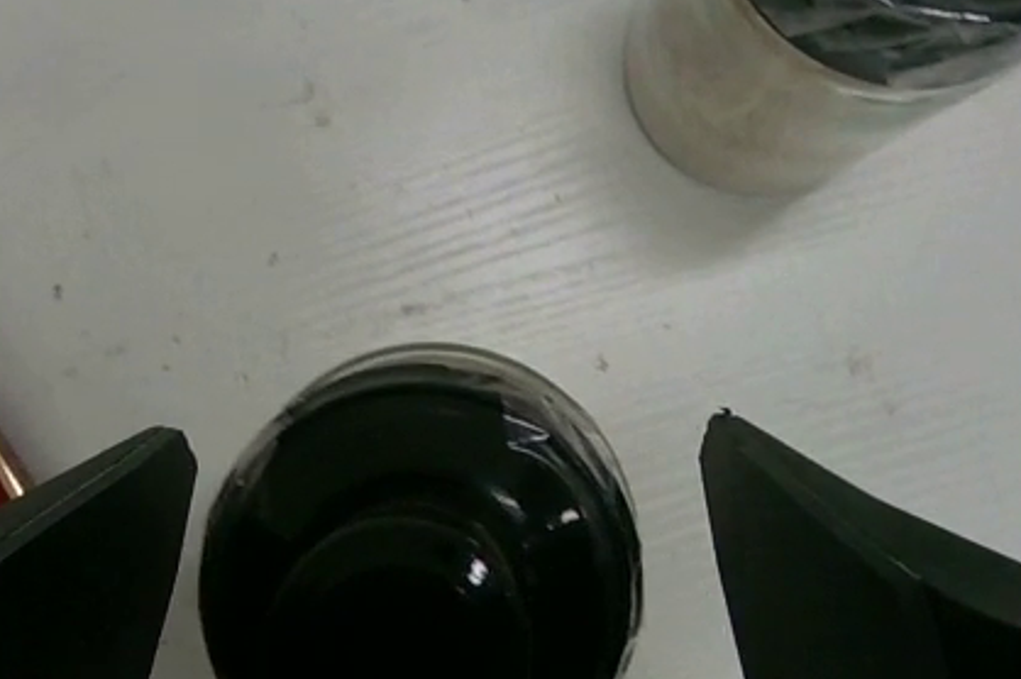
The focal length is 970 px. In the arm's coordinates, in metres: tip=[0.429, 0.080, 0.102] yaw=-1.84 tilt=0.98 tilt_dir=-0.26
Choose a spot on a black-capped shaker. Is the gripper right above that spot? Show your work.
Black-capped shaker: pixel (418, 570)
Going straight down, the gripper lands at: (443, 445)
Offset right in the image ≈ 0.001 m
Offset up in the image ≈ -0.011 m
Image right, in the arm's axes = (cos(yaw), sin(yaw)) = (cos(-1.84), sin(-1.84)) = (-0.266, -0.964)
Image up, in the arm's axes = (-sin(yaw), cos(yaw)) = (0.964, -0.266)
Move = offset right × image right + offset up × image up = 0.001 × (-0.266, -0.964) + (-0.011) × (0.964, -0.266) = (-0.011, 0.002) m
New position = tip + move = (0.429, 0.080) + (-0.011, 0.002) = (0.418, 0.082) m
Distance to move = √((-0.011)² + 0.002²) = 0.011 m
Lined up (within 0.02 m)? 0.011 < 0.02, so yes
